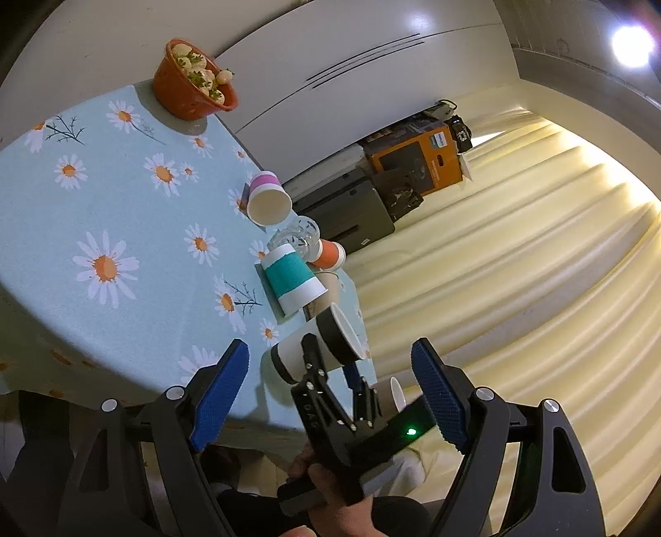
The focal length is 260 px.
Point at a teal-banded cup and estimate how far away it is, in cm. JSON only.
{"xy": [294, 286], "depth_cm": 34.9}
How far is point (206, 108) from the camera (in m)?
0.295
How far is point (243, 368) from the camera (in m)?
0.107
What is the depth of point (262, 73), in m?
1.110
